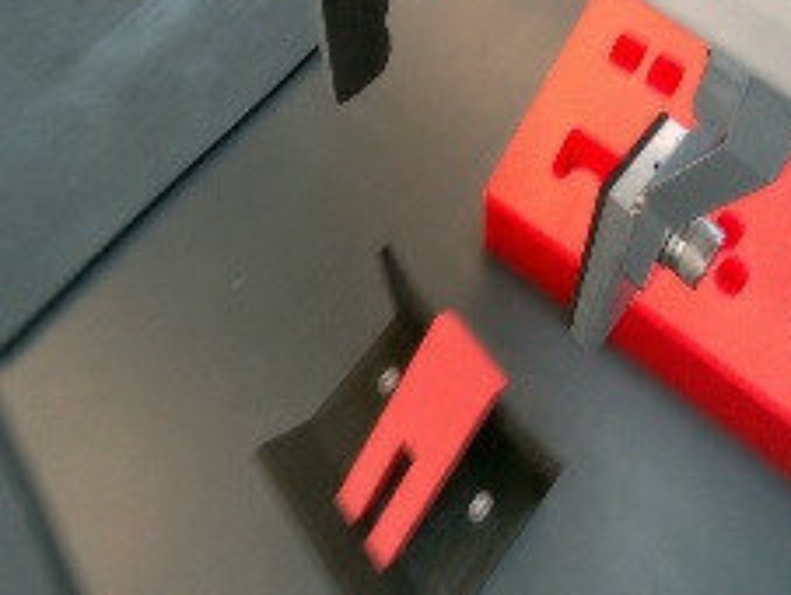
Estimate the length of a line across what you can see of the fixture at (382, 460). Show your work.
Actual span ≈ 12.3 cm
Edge pixels: (315, 414), (504, 546)
Span in pixels = √((504 − 315)² + (546 − 414)²) = 231 px
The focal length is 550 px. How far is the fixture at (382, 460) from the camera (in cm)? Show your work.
Distance from the camera = focal length × actual span ÷ span in pixels = 550 × 12.3 ÷ 231 = 29.3 cm
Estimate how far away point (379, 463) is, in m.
0.283
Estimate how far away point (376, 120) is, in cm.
39.3
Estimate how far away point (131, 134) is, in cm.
36.6
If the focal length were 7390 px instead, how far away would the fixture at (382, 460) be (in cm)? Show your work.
Distance from the camera = focal length × actual span ÷ span in pixels = 7390 × 12.3 ÷ 231 = 393.5 cm
